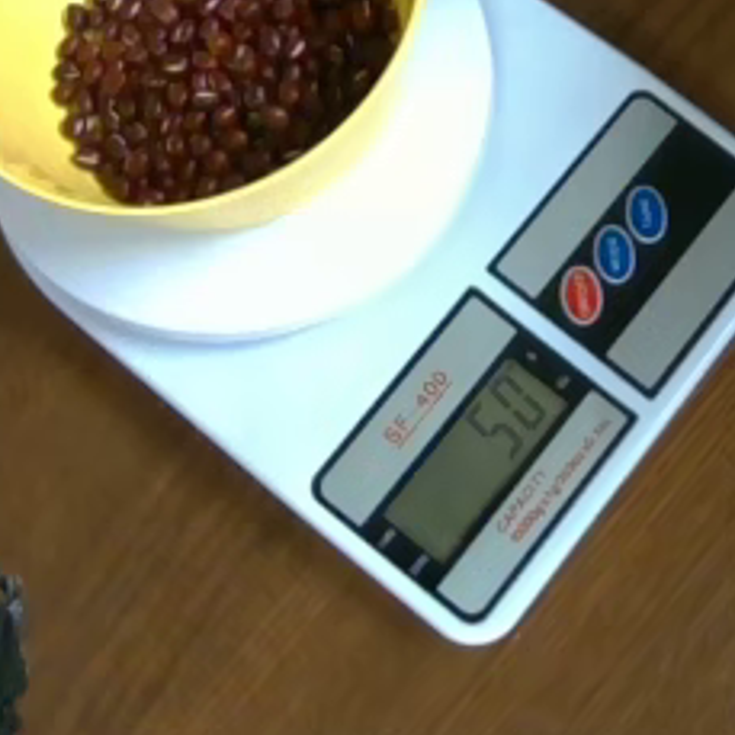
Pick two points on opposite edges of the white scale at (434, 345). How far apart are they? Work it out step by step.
Physical span ≈ 15.1 cm
Edge pixels: (215, 443), (554, 12)
Span in the image = √((554 - 215)² + (443 - 12)²) = 548 px
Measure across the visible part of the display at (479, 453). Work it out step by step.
Physical span ≈ 5.2 cm
Edge pixels: (412, 542), (537, 379)
Span in the image = √((537 - 412)² + (542 - 379)²) = 205 px
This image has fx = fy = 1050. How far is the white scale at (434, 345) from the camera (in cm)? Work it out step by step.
Depth = focal length × physical span / span in the image = 1050 × 15.1 / 548 = 28.9 cm
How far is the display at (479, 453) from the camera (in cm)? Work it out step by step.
Depth = focal length × physical span / span in the image = 1050 × 5.2 / 205 = 26.6 cm
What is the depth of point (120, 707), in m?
0.27
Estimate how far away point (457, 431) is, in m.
0.27
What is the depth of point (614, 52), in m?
0.29
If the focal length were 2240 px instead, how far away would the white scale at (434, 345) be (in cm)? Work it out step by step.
Depth = focal length × physical span / span in the image = 2240 × 15.1 / 548 = 61.7 cm
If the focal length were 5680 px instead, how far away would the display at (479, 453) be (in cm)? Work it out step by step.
Depth = focal length × physical span / span in the image = 5680 × 5.2 / 205 = 144.1 cm
